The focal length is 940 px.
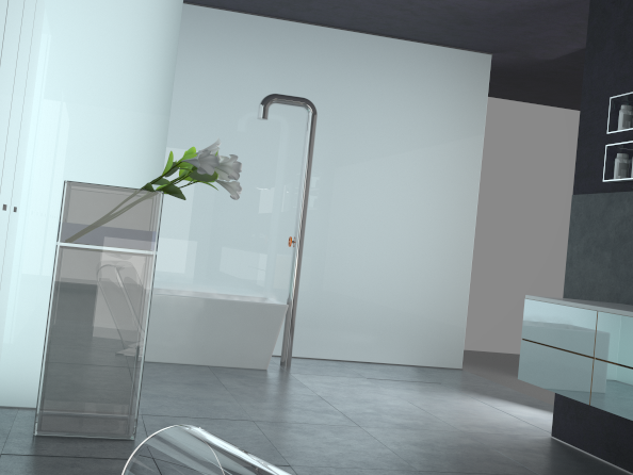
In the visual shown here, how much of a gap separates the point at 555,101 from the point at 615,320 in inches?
367

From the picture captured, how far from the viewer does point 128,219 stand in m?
5.70

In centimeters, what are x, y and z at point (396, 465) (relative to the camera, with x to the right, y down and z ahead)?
(48, 137, 572)

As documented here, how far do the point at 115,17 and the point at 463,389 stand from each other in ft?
16.8

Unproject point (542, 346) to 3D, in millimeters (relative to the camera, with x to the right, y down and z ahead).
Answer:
(1421, 684, 5918)

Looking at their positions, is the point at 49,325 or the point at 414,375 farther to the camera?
the point at 414,375

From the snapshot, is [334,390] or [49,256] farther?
[334,390]

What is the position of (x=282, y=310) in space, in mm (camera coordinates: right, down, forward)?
(-330, 721, 9436)

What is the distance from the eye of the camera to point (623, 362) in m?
5.01

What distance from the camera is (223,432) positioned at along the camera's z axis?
6.19 metres

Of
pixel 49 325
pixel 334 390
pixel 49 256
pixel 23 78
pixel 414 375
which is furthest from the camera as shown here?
pixel 414 375

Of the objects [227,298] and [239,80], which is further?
[239,80]

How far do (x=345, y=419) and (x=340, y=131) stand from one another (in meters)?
4.46

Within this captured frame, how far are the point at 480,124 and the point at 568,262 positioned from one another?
4279mm

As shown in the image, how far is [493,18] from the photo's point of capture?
31.5ft

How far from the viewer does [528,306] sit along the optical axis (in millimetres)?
6170

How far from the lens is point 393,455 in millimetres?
6014

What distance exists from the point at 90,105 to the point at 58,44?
1.51 feet

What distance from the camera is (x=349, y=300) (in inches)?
426

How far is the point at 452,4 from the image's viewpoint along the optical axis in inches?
364

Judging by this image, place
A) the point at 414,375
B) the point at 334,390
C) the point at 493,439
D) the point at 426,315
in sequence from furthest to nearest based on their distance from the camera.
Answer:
1. the point at 426,315
2. the point at 414,375
3. the point at 334,390
4. the point at 493,439

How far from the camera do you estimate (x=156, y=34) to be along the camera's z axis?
21.3 feet

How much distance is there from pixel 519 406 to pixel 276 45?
15.7ft
